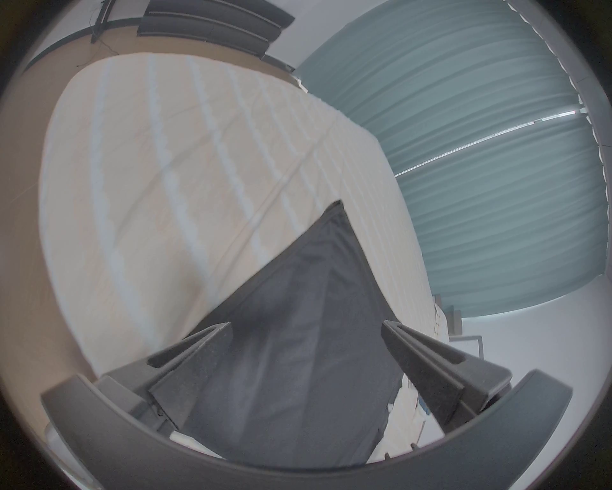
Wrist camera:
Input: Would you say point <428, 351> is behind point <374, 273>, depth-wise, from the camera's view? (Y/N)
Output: N
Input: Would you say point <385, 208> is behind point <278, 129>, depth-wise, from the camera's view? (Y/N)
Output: Y
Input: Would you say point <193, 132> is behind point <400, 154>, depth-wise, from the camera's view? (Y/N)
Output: N
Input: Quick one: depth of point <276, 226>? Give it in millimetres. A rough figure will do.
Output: 224mm
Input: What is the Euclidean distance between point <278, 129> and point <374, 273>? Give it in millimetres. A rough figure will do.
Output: 386mm
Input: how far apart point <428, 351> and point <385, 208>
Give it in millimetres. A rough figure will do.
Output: 664mm
